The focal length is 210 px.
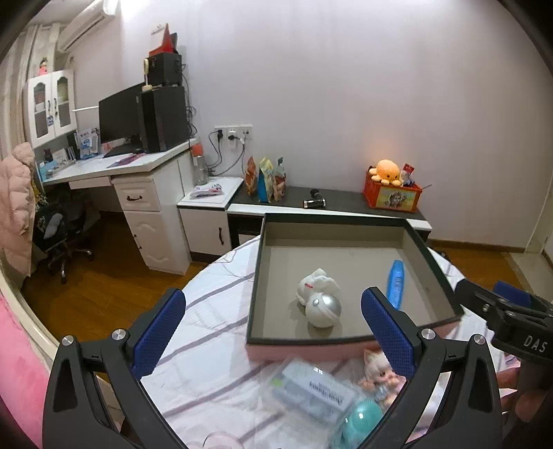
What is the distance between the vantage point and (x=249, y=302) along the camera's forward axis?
0.285 m

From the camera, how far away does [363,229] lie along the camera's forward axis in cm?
37.4

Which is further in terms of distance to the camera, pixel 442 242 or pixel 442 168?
pixel 442 242

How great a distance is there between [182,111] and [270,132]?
561mm

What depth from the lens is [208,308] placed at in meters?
0.271

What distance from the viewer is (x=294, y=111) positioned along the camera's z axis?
43.74 inches

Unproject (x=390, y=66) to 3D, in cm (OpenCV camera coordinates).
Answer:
(70.5, -95.1, 83.4)

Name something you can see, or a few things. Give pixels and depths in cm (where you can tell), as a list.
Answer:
- blue highlighter (395, 283): 28.0 cm
- silver ball (320, 299): 23.2 cm
- grey-lined tray (259, 277)
- clear package (311, 387)

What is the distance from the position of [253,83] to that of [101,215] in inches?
82.44

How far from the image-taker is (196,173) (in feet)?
4.152

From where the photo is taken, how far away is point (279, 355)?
0.651 ft

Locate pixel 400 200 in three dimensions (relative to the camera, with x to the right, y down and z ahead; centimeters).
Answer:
(75.6, -16.1, 108.2)

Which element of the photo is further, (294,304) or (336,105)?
(336,105)

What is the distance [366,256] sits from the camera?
1.167ft

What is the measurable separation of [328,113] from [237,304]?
1.179 meters

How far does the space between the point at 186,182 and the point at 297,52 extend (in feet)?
3.357

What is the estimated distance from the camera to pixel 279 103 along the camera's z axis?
1.093 metres

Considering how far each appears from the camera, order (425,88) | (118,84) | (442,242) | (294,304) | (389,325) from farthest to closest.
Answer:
(442,242)
(118,84)
(425,88)
(294,304)
(389,325)
